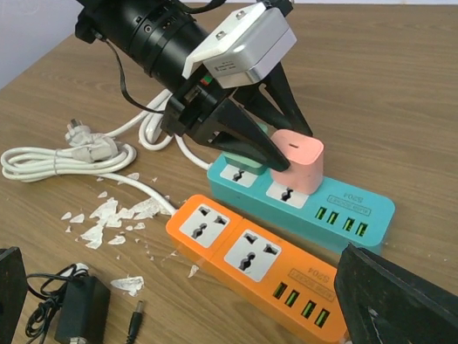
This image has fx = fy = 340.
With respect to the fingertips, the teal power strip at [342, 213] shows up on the right side of the frame.
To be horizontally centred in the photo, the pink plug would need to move left.
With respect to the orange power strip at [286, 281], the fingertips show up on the left side of the frame.
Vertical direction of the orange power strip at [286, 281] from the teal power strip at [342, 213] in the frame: down
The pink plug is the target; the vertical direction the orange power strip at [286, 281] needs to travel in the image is up.
